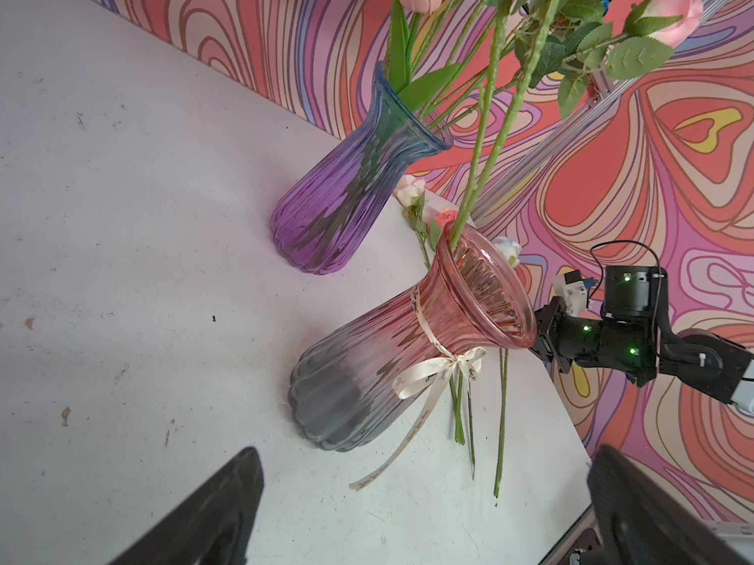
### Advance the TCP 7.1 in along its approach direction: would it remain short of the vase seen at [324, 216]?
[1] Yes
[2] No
1

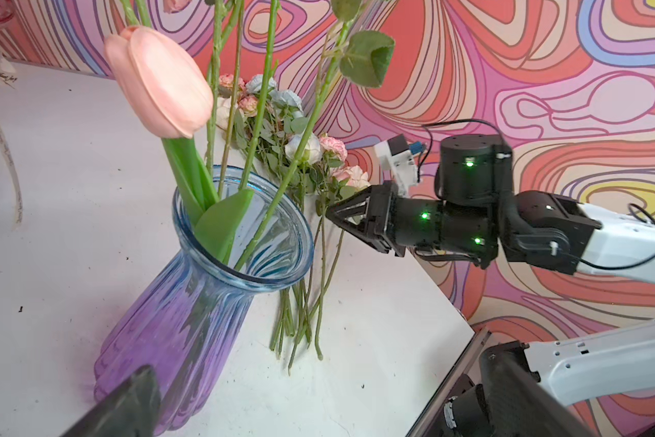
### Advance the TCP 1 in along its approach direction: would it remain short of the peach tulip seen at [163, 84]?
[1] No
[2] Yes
2

